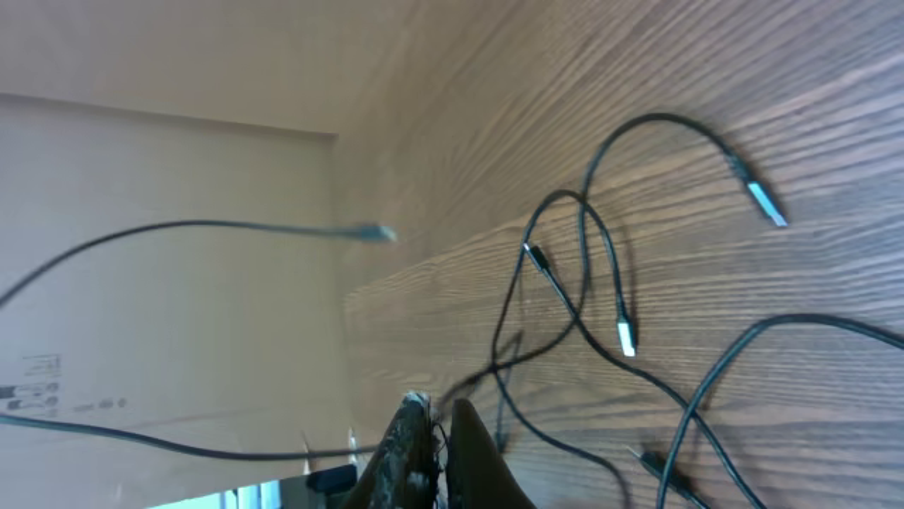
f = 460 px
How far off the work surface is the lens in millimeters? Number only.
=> 279
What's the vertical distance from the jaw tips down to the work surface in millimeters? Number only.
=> 236
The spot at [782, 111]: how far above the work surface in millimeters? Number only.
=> 0
